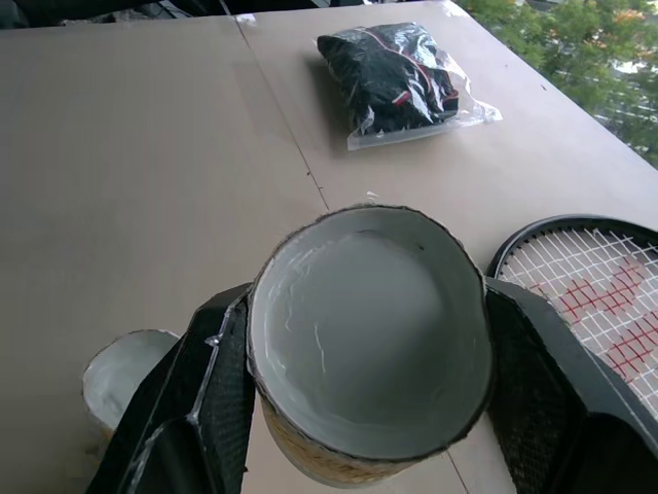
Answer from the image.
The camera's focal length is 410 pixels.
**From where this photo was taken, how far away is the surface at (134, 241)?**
345mm

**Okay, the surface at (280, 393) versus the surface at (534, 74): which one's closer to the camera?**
the surface at (280, 393)

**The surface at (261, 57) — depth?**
539mm

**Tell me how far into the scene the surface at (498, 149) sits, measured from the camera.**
451mm

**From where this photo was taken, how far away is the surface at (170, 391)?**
63mm

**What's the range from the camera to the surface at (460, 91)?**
459mm

